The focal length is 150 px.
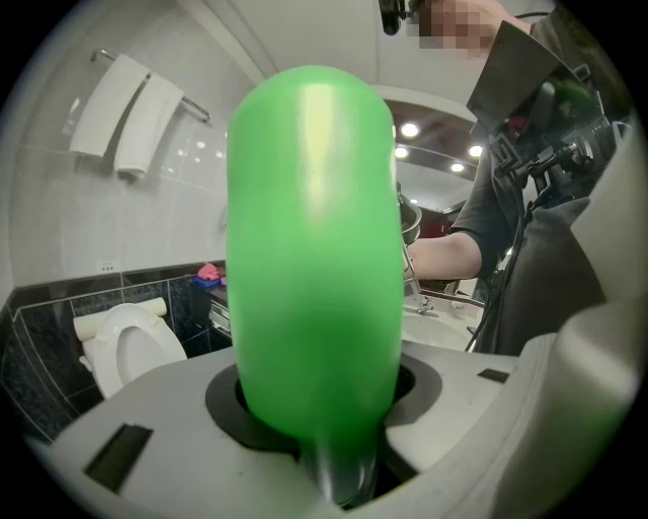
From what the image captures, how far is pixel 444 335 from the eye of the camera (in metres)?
0.606

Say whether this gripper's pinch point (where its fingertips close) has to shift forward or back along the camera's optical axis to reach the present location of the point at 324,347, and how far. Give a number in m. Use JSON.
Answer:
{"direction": "back", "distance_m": 0.066}

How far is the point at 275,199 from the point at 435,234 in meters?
2.841

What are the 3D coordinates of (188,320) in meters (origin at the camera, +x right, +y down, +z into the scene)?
(-0.777, 0.392, 0.669)

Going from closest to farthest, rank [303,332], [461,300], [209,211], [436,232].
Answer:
[303,332]
[209,211]
[461,300]
[436,232]

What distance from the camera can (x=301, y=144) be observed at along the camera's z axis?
4.3cm

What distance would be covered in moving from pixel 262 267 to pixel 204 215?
0.936m

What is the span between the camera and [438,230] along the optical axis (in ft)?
7.044

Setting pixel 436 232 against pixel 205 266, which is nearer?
pixel 205 266

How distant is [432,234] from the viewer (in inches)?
85.61

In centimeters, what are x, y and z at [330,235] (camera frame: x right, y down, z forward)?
(0.2, -0.5, 4.5)

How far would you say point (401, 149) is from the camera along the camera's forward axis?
3.407 feet

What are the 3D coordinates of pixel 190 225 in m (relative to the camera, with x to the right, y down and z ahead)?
(-0.682, -0.144, 0.635)

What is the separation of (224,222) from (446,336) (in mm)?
1418

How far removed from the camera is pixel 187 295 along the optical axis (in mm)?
662

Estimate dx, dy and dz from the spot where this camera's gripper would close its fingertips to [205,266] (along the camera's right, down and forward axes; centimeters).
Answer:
(-68.1, 2.0, 63.2)

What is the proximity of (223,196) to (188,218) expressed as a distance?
0.847 ft

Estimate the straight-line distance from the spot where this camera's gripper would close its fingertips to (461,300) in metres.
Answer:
1.277

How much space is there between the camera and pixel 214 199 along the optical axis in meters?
0.738

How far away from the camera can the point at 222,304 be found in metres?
0.614

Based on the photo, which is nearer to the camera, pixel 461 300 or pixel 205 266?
pixel 205 266

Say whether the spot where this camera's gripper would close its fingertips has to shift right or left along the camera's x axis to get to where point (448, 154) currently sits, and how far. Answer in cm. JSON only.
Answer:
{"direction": "right", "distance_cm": 97.4}

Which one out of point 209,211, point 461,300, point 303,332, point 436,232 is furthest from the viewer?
point 436,232

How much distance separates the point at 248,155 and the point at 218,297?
774 mm

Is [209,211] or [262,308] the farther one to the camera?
[209,211]

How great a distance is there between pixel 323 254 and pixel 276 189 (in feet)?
0.083

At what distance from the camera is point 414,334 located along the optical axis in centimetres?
61.7
